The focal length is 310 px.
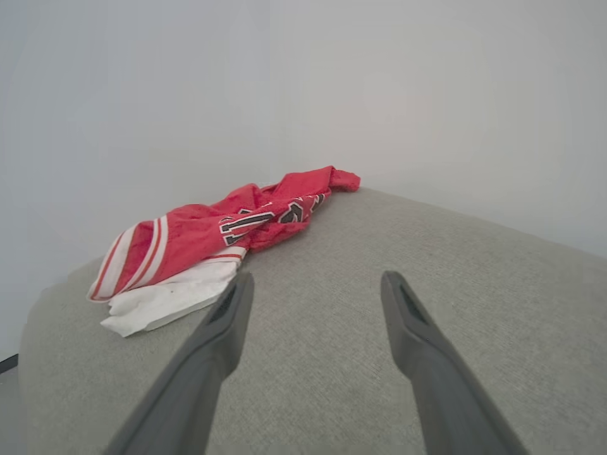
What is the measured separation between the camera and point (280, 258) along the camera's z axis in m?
0.364

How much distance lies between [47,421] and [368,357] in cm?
27.0

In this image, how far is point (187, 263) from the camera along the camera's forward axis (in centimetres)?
34.4

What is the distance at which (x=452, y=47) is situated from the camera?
1.492 ft

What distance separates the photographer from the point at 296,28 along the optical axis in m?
0.704

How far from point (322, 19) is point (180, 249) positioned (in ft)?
1.834

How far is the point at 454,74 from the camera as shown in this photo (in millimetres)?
467

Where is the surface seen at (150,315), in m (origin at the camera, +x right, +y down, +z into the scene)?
(-0.148, 0.085, 0.304)

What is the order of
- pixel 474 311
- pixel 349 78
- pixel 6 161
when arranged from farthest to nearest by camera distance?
pixel 6 161, pixel 349 78, pixel 474 311

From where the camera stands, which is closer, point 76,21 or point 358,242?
point 358,242

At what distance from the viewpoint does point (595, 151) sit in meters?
0.376

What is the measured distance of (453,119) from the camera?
0.497 meters

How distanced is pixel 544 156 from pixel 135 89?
3.085ft

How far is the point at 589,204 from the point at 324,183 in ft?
1.177

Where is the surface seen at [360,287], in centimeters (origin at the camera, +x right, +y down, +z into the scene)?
(5.4, 5.8, 29.9)

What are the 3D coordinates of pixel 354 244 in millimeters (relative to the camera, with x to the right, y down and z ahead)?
(60, 20, 367)

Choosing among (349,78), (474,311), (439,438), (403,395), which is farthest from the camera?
(349,78)

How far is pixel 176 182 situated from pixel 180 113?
0.209 meters

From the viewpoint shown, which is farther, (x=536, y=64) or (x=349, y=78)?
(x=349, y=78)

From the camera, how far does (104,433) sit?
230mm

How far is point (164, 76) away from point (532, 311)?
38.20 inches

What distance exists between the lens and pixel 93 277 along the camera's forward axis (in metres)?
0.426
